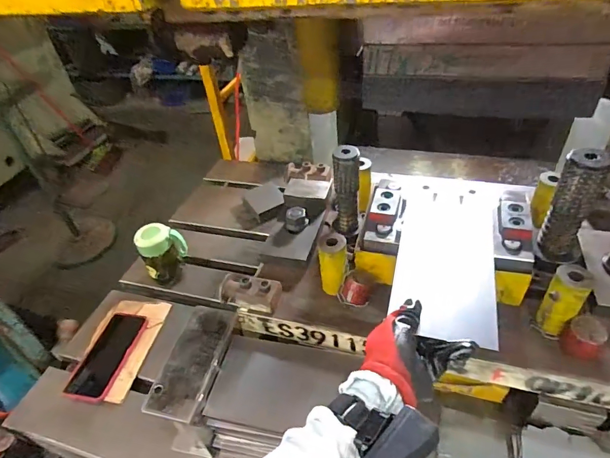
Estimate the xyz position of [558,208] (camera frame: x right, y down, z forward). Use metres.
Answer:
(0.329, -0.026, 0.523)

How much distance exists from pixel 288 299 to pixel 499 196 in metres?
0.36

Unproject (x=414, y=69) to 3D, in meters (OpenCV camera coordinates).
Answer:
(0.110, -0.159, 0.403)

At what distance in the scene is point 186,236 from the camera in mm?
820

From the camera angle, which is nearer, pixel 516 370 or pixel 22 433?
pixel 516 370

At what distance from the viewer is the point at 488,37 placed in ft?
1.18

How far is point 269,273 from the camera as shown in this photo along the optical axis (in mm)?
677

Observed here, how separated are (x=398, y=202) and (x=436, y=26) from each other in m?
0.29

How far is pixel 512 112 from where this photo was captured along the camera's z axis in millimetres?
421

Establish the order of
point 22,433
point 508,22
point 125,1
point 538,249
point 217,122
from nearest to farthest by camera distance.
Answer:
point 125,1
point 508,22
point 538,249
point 22,433
point 217,122

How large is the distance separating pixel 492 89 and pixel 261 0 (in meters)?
0.31

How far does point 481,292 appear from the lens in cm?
49.6

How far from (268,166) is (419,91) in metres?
0.81

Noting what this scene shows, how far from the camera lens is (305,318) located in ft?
2.06

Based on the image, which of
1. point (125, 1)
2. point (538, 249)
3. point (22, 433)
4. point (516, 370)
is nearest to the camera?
point (125, 1)

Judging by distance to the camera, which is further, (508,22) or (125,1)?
(508,22)

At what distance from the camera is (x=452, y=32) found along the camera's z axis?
1.202 feet

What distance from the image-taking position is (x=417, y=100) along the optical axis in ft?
1.43

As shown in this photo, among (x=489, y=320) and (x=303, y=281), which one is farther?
(x=303, y=281)

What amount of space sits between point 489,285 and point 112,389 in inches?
23.92

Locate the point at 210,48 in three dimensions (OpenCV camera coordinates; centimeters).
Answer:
(-9.2, -17.6, 39.3)

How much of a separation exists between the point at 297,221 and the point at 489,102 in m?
0.37

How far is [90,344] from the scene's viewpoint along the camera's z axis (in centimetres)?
75.5
